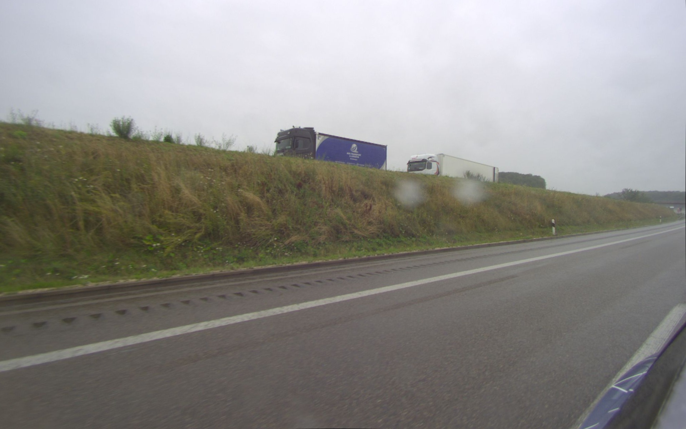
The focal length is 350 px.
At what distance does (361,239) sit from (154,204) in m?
7.86

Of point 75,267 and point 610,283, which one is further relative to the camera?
point 75,267

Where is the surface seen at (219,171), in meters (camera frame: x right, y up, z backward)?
(-4.78, 1.52, -14.33)

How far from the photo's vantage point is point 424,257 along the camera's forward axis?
11287mm

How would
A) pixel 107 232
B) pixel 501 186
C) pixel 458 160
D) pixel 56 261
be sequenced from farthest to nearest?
pixel 458 160, pixel 501 186, pixel 107 232, pixel 56 261

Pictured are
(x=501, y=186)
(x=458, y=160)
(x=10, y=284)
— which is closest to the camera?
(x=10, y=284)

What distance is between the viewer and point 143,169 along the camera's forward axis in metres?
11.7

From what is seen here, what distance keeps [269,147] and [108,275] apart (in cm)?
1230

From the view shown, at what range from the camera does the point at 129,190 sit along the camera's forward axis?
10904 mm

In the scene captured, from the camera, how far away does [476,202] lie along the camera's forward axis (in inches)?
981

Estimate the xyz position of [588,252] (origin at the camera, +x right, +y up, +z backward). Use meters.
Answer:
(9.31, -1.50, -13.22)

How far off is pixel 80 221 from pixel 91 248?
0.89 metres

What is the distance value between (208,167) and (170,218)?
3.90 meters

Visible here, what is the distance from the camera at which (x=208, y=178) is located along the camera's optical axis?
39.8 ft

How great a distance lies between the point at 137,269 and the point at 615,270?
12186 mm

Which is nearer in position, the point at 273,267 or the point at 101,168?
the point at 273,267

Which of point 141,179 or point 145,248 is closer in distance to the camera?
point 145,248

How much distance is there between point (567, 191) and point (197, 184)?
44.3 m

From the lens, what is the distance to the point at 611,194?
6940cm

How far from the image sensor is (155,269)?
7.84 m

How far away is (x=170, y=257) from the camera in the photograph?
32.3 feet

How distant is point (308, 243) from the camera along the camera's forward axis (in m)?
13.1

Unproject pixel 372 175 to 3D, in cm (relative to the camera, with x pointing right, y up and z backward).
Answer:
(203, 202, -2136)
